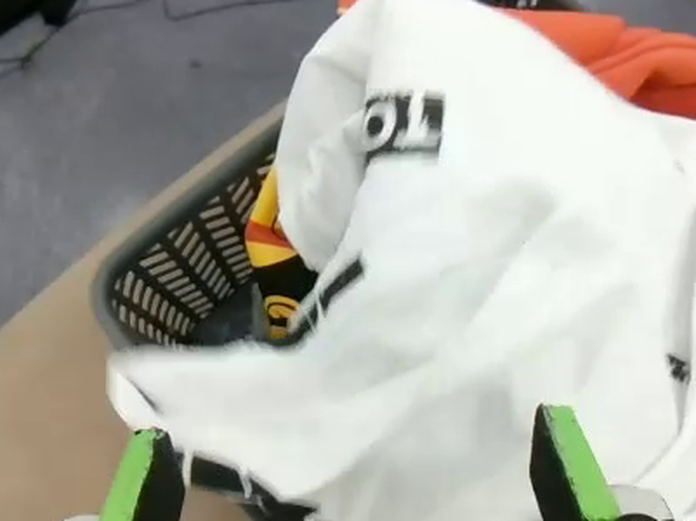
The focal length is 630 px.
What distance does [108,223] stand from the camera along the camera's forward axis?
1.381m

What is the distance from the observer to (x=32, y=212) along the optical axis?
1.394 m

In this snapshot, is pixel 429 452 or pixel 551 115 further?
pixel 551 115

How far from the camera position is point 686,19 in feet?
5.158

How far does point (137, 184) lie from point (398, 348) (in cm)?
132.9

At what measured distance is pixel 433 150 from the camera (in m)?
0.210

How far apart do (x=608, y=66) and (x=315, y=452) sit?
22.7 cm

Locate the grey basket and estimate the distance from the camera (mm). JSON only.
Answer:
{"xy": [176, 263], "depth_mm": 317}

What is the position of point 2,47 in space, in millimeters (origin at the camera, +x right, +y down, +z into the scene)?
(-1006, -614, 1575)

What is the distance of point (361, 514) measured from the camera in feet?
0.636

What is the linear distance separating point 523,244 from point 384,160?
0.057m

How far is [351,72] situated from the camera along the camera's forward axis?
24.8cm

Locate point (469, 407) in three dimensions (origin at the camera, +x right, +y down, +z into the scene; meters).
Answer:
(0.036, 0.043, 0.182)

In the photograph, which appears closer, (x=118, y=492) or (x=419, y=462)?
(x=118, y=492)

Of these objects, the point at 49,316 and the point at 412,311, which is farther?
the point at 49,316

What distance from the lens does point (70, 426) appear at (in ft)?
1.235

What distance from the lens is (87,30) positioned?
5.179ft

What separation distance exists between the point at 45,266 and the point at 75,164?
26.3cm
